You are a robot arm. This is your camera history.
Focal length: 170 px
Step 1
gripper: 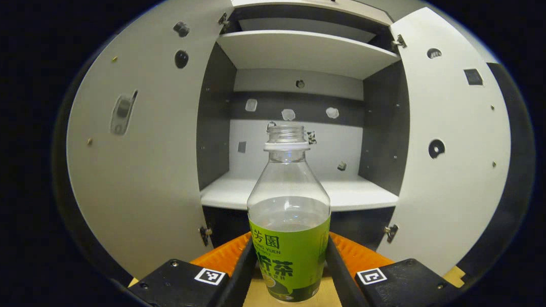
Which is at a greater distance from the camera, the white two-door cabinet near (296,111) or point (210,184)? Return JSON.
{"result": "white two-door cabinet near (296,111)"}
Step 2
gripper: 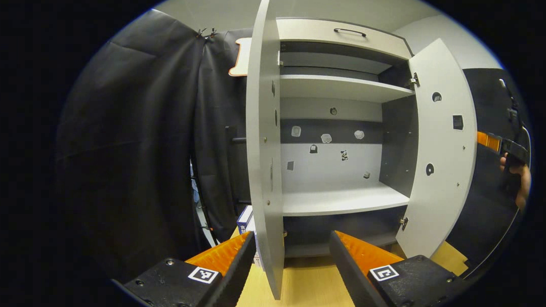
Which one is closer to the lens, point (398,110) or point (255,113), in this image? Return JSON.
{"result": "point (255,113)"}
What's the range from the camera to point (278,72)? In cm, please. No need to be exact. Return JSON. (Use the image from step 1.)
{"result_cm": 54}
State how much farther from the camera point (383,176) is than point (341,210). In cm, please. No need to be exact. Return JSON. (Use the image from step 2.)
{"result_cm": 19}
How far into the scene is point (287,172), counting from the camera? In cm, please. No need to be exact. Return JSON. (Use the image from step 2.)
{"result_cm": 72}
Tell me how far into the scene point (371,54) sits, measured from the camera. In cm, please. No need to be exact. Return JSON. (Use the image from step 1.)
{"result_cm": 31}
